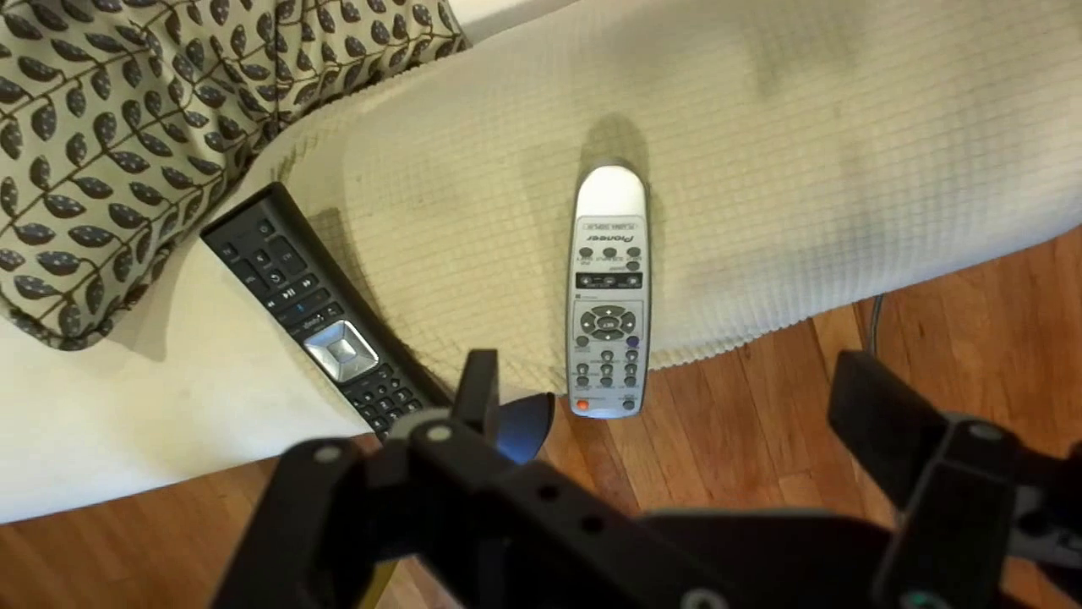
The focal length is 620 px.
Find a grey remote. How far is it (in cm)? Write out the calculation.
Pixel: (609, 292)
Endpoints: (568, 292), (650, 292)
Span in pixels = 650 - 568 = 82 px
Real span: about 4.4 cm
Distance = focal length * real span / span in pixels = 620 * 4.4 / 82 = 33.3 cm
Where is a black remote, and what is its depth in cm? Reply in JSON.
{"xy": [325, 309], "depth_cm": 33.8}
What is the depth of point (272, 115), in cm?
45.4
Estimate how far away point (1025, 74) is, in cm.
29.4
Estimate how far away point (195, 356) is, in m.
0.392
